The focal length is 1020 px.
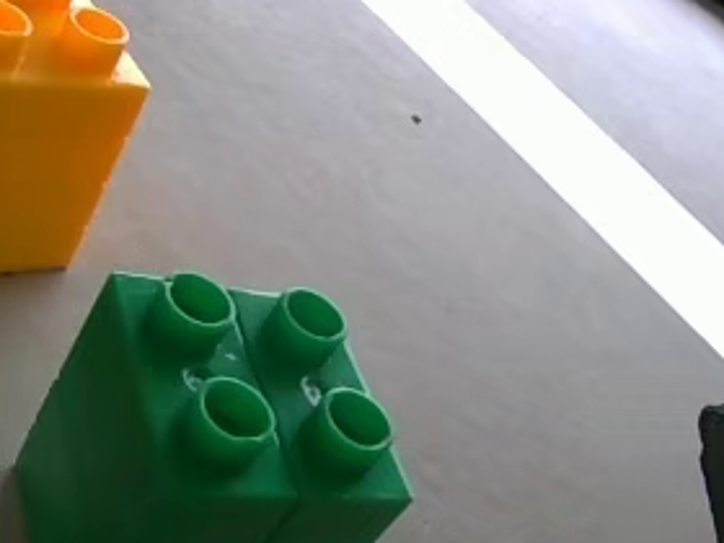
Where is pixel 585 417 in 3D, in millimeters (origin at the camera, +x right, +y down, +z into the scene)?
(45, 30, 211)

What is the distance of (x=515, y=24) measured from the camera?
1.222 ft

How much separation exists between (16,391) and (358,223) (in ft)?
0.32

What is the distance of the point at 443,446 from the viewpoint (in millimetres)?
180

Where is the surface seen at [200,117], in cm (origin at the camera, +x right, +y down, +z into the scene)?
(-3.5, -3.3, 21.9)

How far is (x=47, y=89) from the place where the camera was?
135mm

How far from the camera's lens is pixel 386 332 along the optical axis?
19.7 centimetres

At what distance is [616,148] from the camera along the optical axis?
33.1 cm

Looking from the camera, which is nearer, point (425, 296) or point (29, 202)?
point (29, 202)

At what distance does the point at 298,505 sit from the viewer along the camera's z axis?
0.11m

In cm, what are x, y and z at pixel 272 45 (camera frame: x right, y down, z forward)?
(-2.3, -5.7, 26.3)

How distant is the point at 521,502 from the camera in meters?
0.18

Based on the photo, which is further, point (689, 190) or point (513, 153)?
point (689, 190)

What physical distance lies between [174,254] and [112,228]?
0.039ft

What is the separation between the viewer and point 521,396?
0.20 metres

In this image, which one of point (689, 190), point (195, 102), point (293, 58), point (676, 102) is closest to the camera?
point (195, 102)

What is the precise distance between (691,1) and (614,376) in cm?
37.2

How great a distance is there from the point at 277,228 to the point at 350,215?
0.075 feet

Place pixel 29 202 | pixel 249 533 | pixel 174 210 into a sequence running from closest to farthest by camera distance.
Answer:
pixel 249 533
pixel 29 202
pixel 174 210

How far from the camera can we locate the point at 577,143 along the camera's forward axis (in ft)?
1.04

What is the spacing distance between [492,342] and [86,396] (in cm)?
11.3

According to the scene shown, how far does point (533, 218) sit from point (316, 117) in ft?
0.20

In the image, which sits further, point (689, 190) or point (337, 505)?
point (689, 190)
